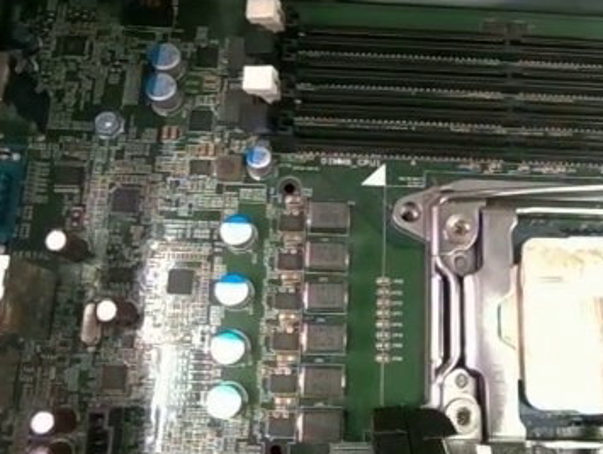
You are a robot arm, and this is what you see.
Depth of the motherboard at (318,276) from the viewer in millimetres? About 175 millimeters.
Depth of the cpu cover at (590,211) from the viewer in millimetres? About 172 millimeters.
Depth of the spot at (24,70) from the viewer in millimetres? About 173 millimeters.
